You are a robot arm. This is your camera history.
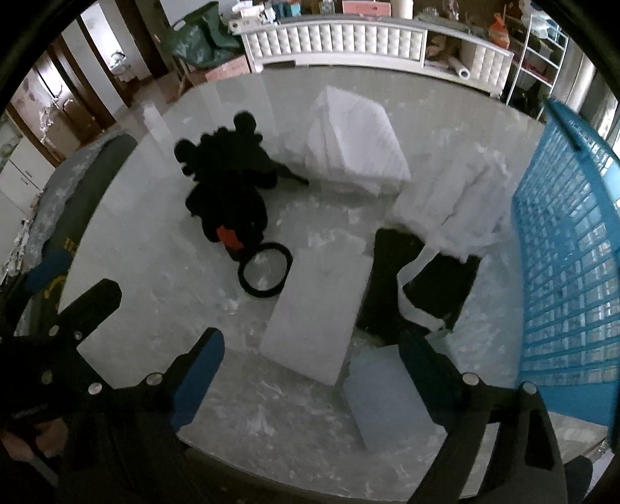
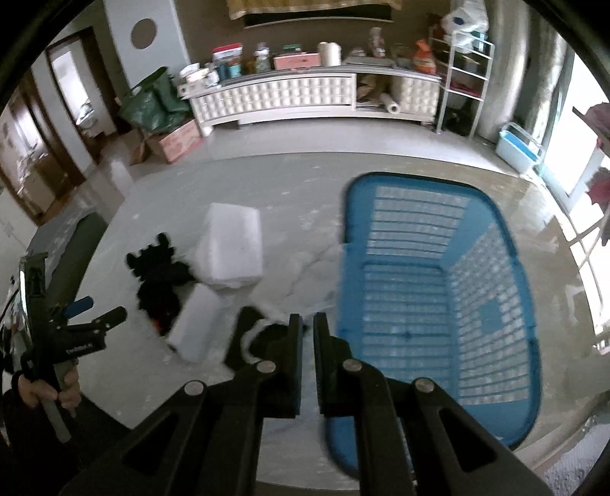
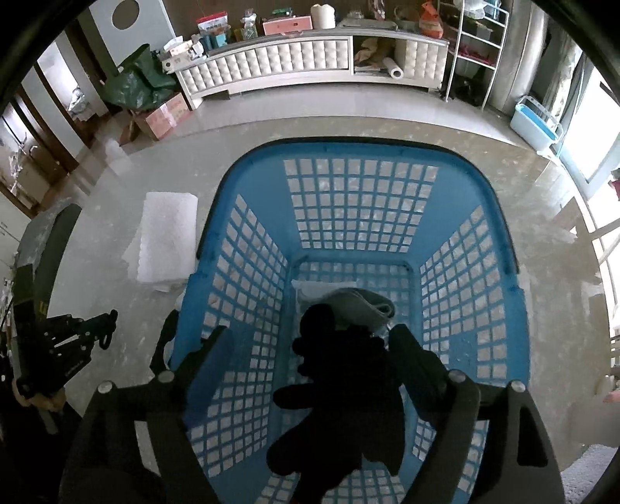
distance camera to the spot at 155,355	0.209 meters
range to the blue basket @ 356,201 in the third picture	0.179 meters
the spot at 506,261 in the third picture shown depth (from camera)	0.094 meters
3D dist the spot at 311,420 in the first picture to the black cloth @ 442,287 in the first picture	0.131 meters
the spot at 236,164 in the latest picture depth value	0.139 meters
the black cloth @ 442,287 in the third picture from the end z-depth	0.149 meters
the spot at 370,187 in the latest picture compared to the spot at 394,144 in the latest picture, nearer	the spot at 394,144 in the latest picture
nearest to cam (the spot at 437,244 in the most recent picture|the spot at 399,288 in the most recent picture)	the spot at 437,244 in the most recent picture
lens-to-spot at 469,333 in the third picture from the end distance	0.145 meters
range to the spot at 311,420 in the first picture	0.139 meters
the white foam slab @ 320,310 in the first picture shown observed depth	0.165 meters
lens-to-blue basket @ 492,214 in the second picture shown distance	0.173 meters
